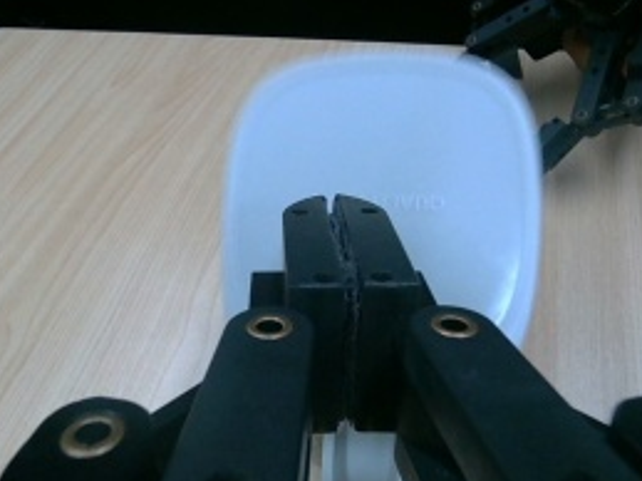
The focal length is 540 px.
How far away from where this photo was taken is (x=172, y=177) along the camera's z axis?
1.133 feet

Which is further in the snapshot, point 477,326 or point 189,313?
point 189,313

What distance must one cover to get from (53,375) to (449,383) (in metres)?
0.250

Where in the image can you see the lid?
(387, 140)

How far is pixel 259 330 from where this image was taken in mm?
79

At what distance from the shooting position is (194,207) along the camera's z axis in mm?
326

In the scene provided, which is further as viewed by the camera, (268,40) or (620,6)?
(268,40)

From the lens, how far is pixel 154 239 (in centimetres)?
31.2

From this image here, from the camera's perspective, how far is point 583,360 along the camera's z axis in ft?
0.801

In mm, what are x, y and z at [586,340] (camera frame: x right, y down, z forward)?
(121, 46, 250)

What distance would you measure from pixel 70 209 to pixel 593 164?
0.318 meters

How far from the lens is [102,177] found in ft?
1.153

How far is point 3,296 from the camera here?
29.4 cm

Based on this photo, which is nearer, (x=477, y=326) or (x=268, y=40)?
(x=477, y=326)

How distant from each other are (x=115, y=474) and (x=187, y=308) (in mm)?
231

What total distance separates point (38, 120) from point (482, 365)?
0.421 metres

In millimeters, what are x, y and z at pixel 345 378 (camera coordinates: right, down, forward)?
(4, 23, 90)

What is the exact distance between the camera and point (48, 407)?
0.249 m
